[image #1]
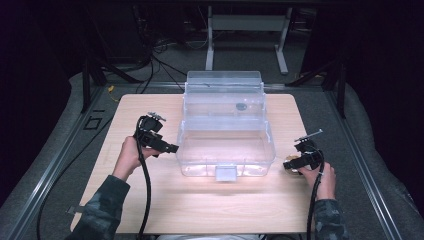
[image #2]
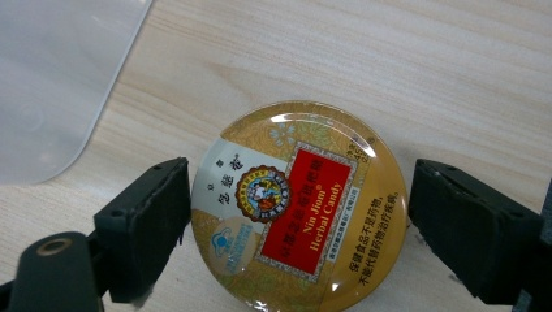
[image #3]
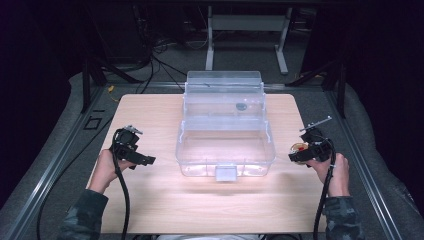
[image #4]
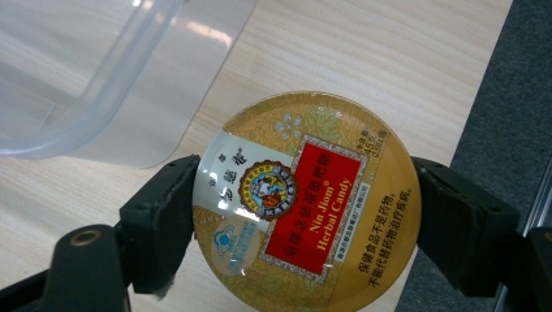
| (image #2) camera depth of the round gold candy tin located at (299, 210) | 9 centimeters |
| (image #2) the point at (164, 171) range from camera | 8 centimeters |
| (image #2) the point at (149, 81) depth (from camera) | 12 centimeters |
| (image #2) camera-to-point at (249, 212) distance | 9 centimeters |
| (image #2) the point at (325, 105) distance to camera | 9 centimeters |
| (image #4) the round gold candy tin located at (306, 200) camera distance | 8 centimeters |
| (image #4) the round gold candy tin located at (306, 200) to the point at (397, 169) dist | 3 centimeters |
